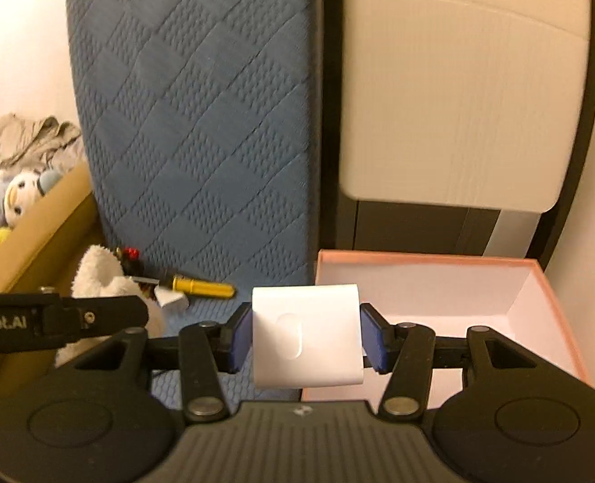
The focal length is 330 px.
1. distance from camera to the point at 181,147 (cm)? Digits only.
39.4
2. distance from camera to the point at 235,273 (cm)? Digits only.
48.7
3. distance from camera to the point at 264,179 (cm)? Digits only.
40.0
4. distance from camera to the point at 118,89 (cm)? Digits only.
36.1
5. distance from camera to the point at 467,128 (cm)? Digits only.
31.8
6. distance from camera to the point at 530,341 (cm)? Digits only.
34.9
